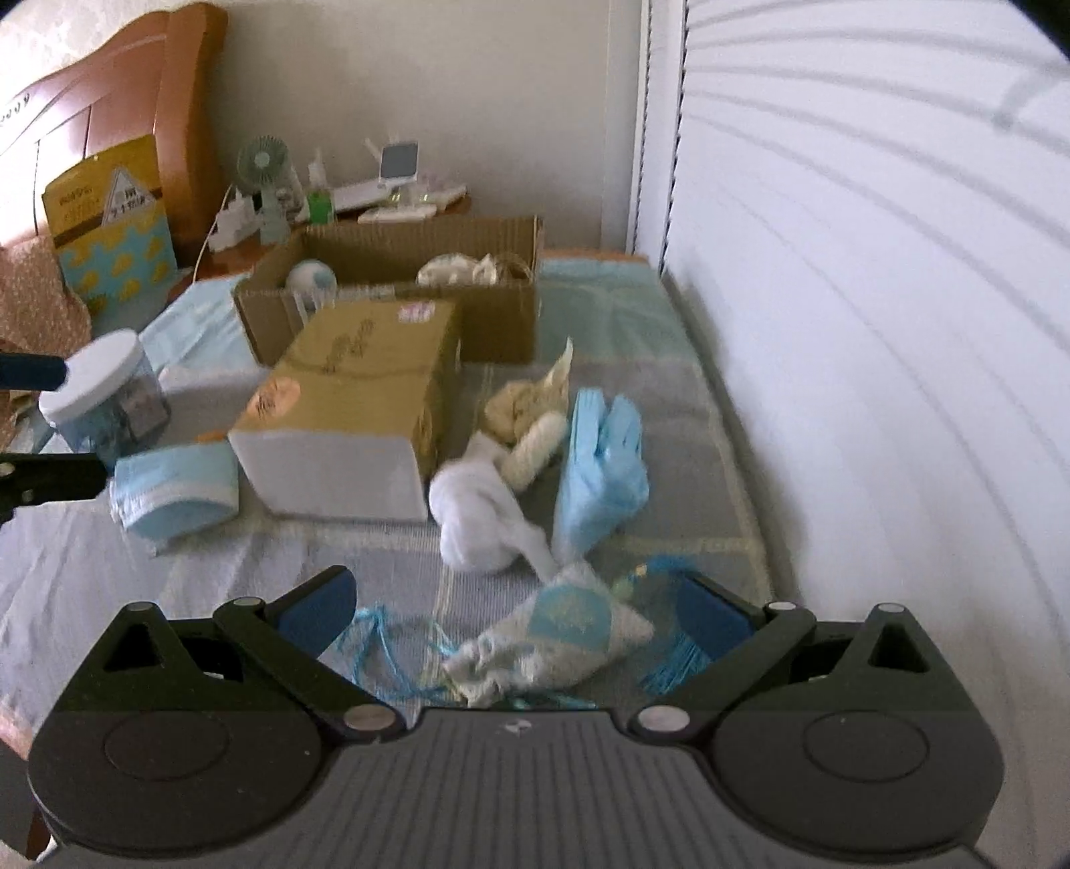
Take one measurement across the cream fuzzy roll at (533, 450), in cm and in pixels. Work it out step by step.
Actual span: about 4.3 cm
Endpoints: (506, 482), (566, 415)
Apparent span = sqrt((566 - 506)^2 + (482 - 415)^2) = 90 px
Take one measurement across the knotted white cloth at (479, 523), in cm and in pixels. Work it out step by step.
Actual span: about 3.9 cm
Endpoints: (440, 543), (519, 504)
Apparent span = sqrt((519 - 440)^2 + (543 - 504)^2) = 88 px
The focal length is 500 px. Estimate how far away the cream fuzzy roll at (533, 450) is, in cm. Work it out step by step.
Distance from the camera = focal length * actual span / apparent span = 500 * 4.3 / 90 = 23.9 cm
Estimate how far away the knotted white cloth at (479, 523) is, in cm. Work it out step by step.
Distance from the camera = focal length * actual span / apparent span = 500 * 3.9 / 88 = 22.2 cm
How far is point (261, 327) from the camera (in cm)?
32.5
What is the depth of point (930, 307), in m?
0.123
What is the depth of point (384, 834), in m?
0.035
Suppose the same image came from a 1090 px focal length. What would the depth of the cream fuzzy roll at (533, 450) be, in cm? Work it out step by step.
Distance from the camera = focal length * actual span / apparent span = 1090 * 4.3 / 90 = 52.1 cm
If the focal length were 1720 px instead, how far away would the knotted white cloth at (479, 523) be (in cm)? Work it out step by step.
Distance from the camera = focal length * actual span / apparent span = 1720 * 3.9 / 88 = 76.2 cm
